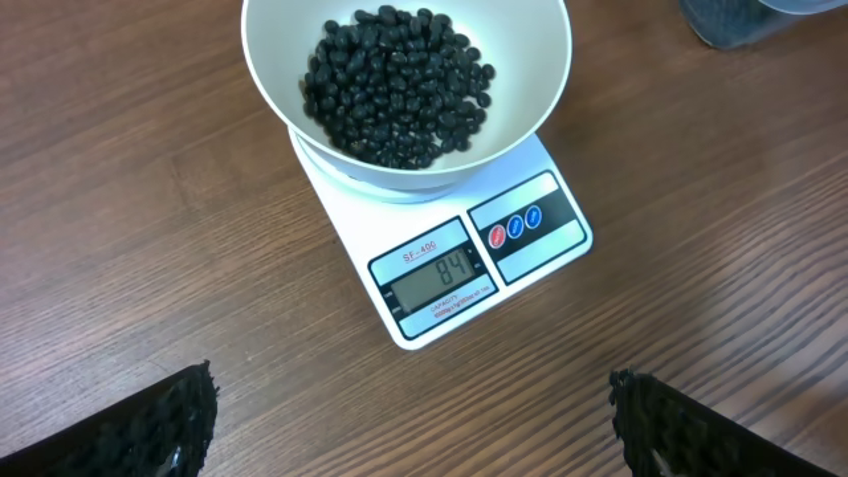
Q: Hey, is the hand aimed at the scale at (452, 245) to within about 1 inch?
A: no
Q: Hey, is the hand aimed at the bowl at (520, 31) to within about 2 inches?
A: no
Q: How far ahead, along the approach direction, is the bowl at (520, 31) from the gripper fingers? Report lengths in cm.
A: 22.1 centimetres
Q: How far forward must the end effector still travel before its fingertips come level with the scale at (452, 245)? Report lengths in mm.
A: 175 millimetres
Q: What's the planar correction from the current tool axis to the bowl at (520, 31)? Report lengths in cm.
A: right by 5.8 centimetres, up by 7.2 centimetres
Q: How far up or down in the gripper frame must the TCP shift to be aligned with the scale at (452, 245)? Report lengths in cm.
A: down by 5.3 centimetres
